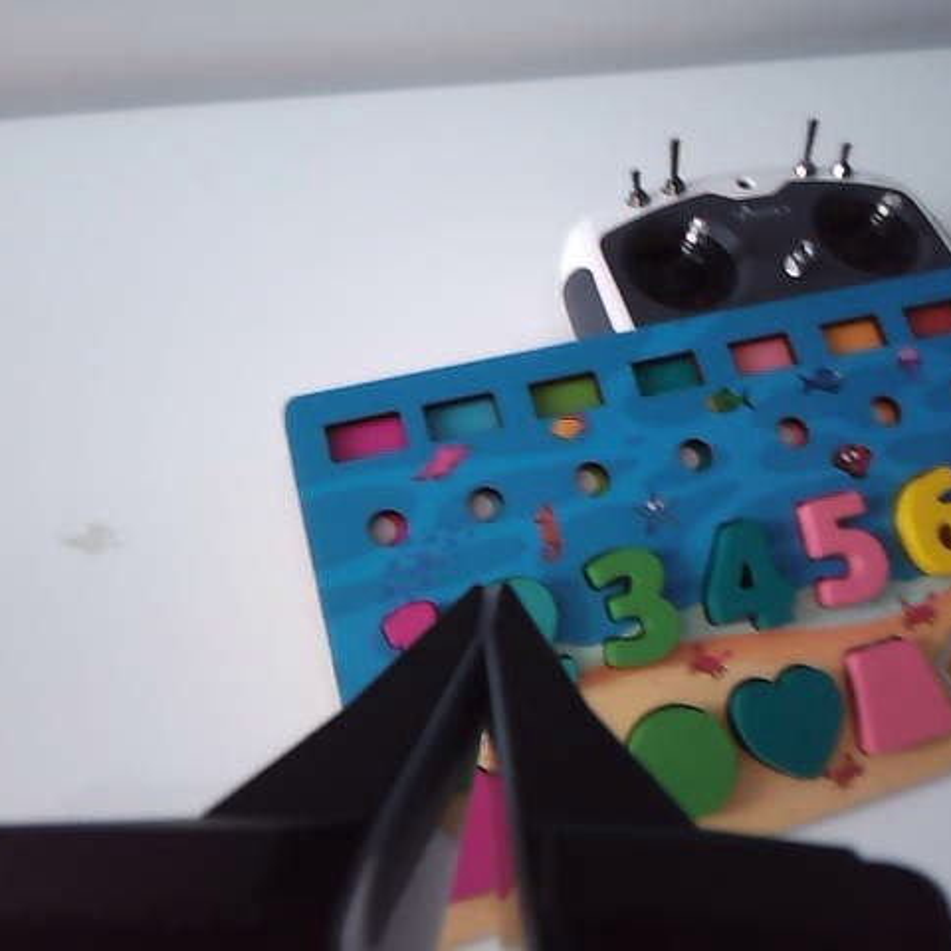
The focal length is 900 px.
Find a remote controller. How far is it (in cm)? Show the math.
Position in the image: (716, 242)
Edge pixels: (563, 252), (899, 186)
Size in pixels = √((899 - 563)² + (252 - 186)²) = 342 px
Real size ≈ 15.8 cm
Distance from the camera = focal length × real size / size in pixels = 900 × 15.8 / 342 = 41.6 cm
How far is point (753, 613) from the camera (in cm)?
28.8
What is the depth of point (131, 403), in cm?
39.2
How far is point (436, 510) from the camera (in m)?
0.296
